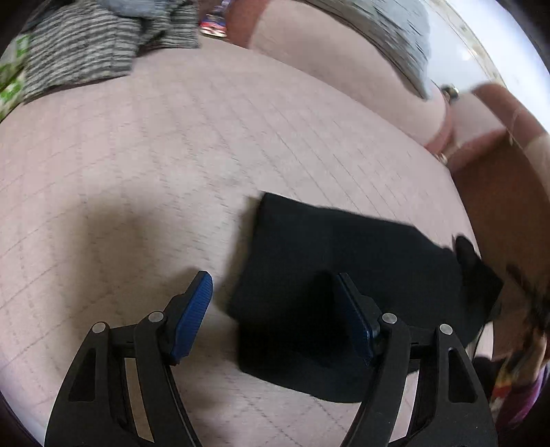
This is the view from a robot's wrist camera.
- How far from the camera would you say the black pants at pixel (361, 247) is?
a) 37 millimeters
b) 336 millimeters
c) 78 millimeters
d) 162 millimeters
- d)
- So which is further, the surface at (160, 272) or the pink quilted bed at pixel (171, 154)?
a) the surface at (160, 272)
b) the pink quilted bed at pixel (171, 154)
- b)
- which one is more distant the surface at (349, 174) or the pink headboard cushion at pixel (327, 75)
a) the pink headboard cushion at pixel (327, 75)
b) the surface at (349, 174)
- a)
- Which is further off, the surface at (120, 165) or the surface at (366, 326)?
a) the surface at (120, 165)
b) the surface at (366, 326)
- a)
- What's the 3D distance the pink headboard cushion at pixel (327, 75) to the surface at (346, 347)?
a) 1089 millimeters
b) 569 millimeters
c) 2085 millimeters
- b)
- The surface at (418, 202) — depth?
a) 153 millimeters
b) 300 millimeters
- b)
